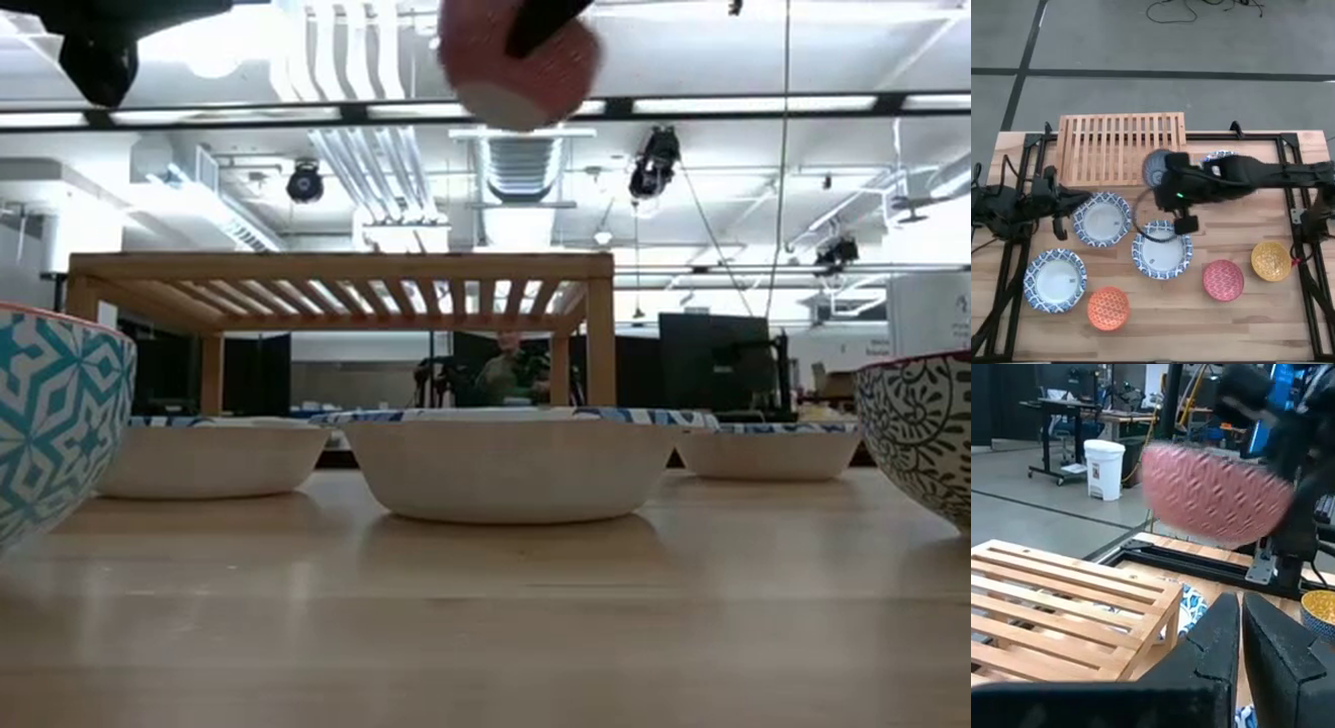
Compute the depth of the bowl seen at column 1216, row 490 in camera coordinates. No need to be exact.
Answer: Roughly 0.2 m from the viewpoint.
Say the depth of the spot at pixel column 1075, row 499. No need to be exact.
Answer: Looks like 3.9 m.
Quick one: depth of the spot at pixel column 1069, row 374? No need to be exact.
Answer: Estimated at 4.8 m.
